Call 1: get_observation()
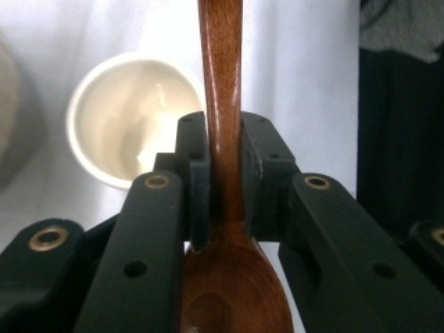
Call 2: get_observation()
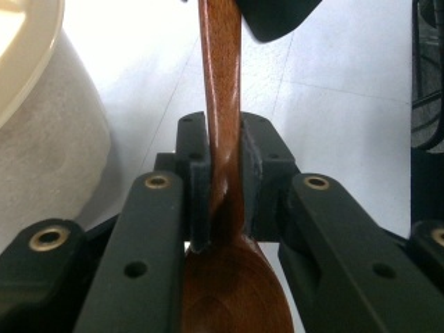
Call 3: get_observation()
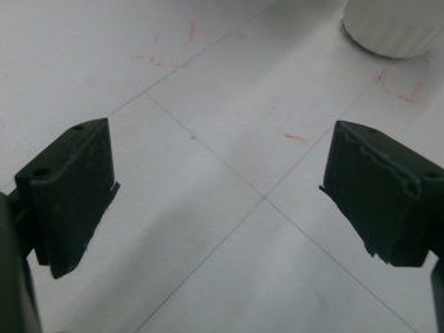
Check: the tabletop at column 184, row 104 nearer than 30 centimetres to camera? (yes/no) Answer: yes
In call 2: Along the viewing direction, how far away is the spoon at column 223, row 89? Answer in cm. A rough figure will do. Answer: approx. 10 centimetres
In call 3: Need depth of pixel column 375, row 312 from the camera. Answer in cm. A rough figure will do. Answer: approx. 13 centimetres
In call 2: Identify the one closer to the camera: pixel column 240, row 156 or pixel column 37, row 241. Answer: pixel column 37, row 241
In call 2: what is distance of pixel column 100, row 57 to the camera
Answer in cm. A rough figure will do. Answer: approx. 30 centimetres
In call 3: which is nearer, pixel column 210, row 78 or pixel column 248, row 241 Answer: pixel column 248, row 241
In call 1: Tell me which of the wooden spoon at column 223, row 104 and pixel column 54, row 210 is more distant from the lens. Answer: pixel column 54, row 210
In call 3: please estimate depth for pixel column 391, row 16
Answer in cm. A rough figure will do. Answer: approx. 18 centimetres
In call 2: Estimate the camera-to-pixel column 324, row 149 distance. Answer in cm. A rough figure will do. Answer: approx. 24 centimetres
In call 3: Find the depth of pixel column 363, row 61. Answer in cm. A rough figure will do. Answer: approx. 21 centimetres
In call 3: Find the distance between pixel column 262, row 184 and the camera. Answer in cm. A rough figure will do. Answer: approx. 16 centimetres
